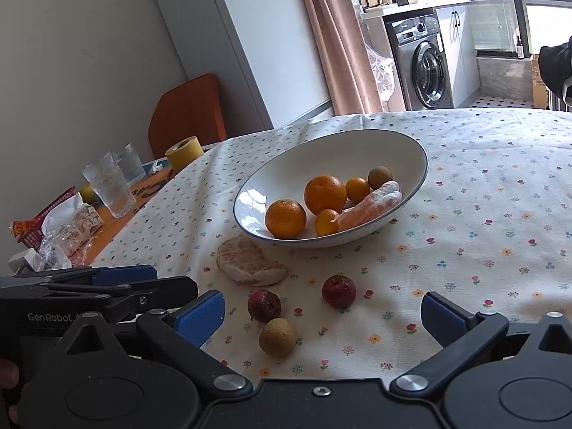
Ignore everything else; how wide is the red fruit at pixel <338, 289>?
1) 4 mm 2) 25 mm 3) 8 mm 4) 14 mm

2)

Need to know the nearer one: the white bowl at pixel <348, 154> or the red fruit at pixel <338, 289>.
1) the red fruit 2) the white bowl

1)

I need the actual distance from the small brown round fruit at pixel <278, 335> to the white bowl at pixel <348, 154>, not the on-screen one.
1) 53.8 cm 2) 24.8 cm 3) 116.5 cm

2)

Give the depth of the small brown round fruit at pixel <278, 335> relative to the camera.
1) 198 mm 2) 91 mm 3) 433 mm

1)

